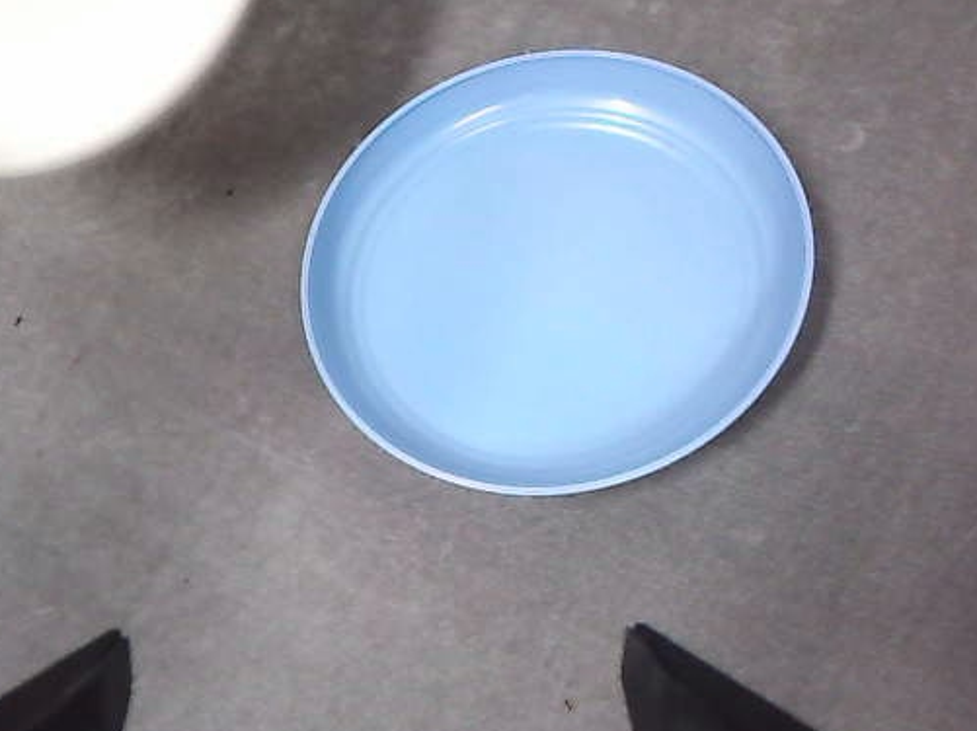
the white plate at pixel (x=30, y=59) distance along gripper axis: 38 cm.
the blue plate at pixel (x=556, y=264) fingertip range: 28 cm.
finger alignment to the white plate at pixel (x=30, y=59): Left 17 cm, up 9 cm.
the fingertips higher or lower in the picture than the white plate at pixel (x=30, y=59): Lower.
